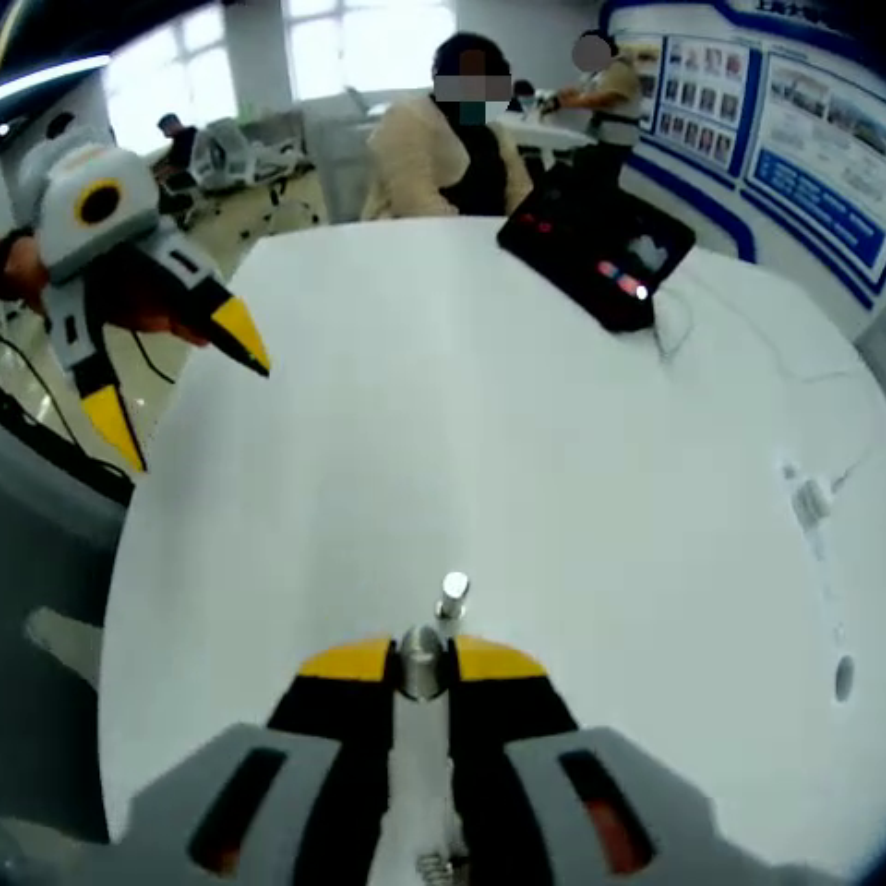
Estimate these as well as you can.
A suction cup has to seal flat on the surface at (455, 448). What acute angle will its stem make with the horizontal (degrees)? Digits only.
90

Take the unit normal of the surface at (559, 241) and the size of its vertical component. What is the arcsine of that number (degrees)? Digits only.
40

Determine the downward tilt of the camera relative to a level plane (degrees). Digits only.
54

